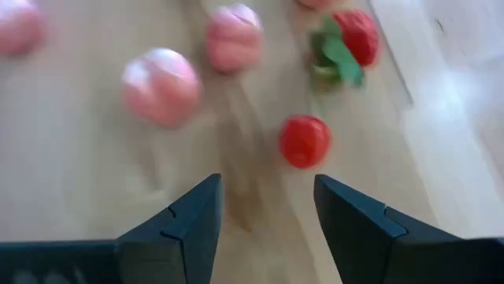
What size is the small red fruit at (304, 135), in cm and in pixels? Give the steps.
Actual span ~ 2.5 cm
Opposite edges: (304, 115), (304, 169)
Span in pixels = 169 - 115 = 54 px
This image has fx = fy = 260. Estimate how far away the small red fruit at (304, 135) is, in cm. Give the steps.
Depth = focal length * actual span / span in pixels = 260 * 2.5 / 54 = 12.0 cm
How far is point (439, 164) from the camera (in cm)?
14.4
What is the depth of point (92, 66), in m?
0.128
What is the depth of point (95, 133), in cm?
12.3
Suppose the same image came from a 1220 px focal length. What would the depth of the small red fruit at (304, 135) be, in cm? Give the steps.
Depth = focal length * actual span / span in pixels = 1220 * 2.5 / 54 = 56.5 cm
